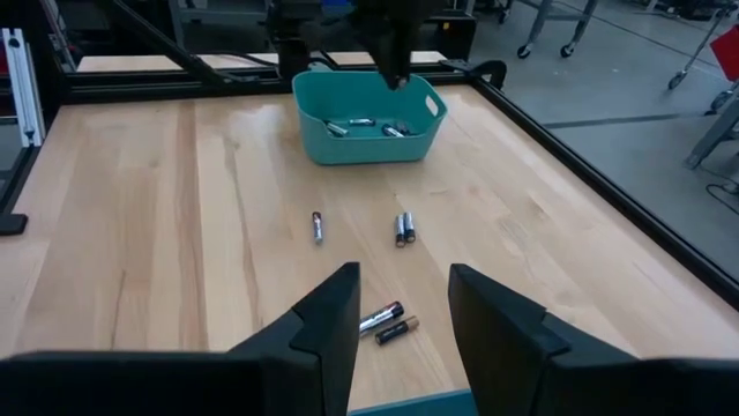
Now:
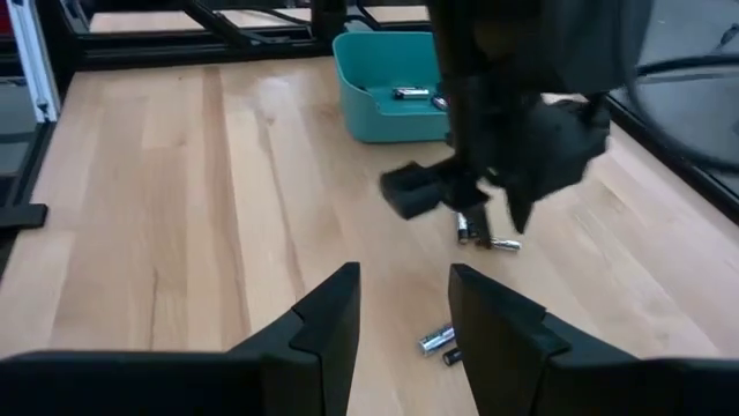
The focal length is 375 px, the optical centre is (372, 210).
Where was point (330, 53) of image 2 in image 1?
[291, 89]
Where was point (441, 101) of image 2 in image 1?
[390, 129]
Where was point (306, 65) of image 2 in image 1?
[273, 100]
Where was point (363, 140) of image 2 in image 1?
[318, 162]
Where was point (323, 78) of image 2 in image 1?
[287, 110]
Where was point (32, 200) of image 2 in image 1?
[14, 211]
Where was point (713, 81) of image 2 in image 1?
[663, 122]
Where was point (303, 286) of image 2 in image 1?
[256, 285]
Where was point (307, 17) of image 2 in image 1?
[276, 60]
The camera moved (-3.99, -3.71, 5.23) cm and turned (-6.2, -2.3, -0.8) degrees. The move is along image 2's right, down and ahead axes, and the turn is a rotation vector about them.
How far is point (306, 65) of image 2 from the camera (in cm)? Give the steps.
Same point in image 1: (273, 100)
Lens distortion: small
With the camera's turn undone = (273, 100) rotated by (6.2, 2.3, 0.8) degrees = (287, 54)
Parallax in x = 287 - 306 = -19 px
Pixels from centre = 287 - 372 = -85 px
Depth = (focal length × move right - pixels from centre × move ahead) / parallax = (375 × (-3.99) - (-85) × 5.23) / (-19) = (-1496.25 - (-444.55)) / (-19) = -1051.7 / (-19) = 55.4 cm
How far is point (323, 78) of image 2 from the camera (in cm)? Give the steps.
Same point in image 1: (287, 110)
Lens distortion: small
With the camera's turn undone = (287, 110) rotated by (6.2, 2.3, 0.8) degrees = (302, 65)
Parallax in x = 302 - 323 = -21 px
Pixels from centre = 302 - 372 = -70 px
Depth = (focal length × move right - pixels from centre × move ahead) / parallax = (375 × (-3.99) - (-70) × 5.23) / (-21) = (-1496.25 - (-366.1)) / (-21) = -1130.15 / (-21) = 53.8 cm
